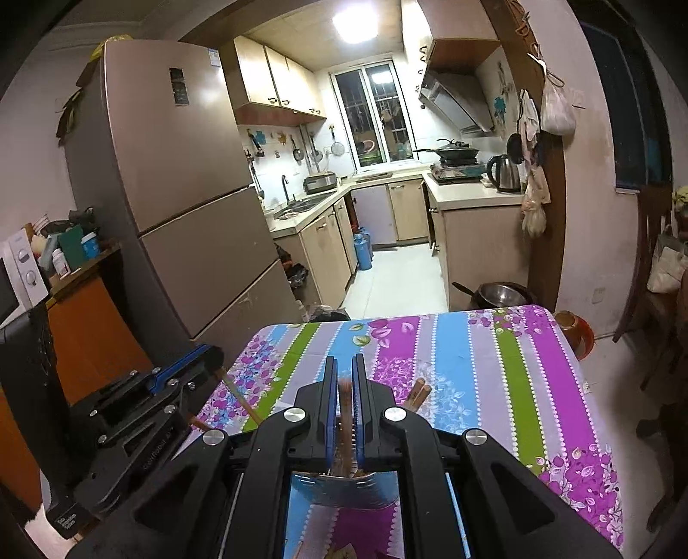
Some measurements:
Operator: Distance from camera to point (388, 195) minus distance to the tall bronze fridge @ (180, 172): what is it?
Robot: 194.2 centimeters
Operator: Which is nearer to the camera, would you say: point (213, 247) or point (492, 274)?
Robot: point (213, 247)
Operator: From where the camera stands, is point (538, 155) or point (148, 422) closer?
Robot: point (148, 422)
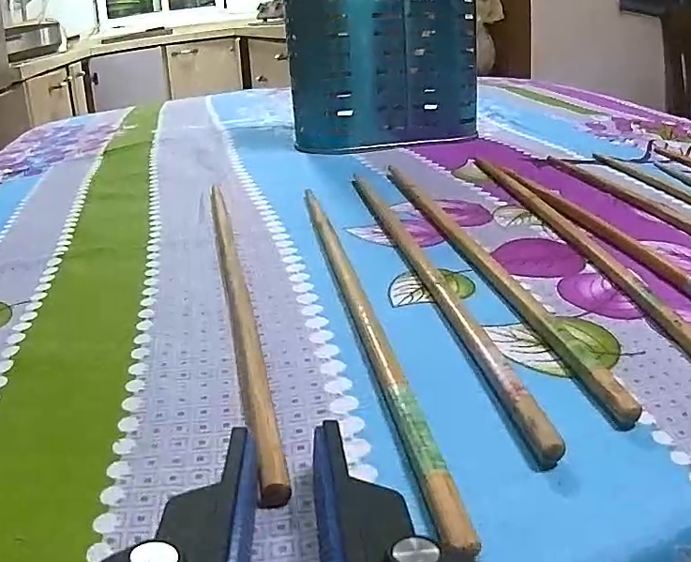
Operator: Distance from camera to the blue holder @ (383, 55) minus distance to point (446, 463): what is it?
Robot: 25.3 centimeters
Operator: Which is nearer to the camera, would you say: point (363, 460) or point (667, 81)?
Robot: point (363, 460)
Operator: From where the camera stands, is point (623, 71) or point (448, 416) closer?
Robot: point (448, 416)
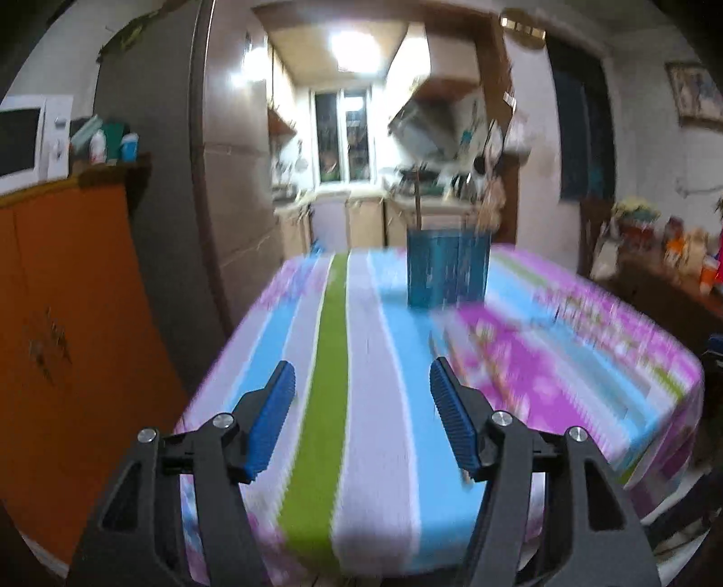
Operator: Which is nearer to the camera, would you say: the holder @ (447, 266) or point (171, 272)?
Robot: the holder @ (447, 266)
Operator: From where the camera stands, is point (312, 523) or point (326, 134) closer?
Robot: point (312, 523)
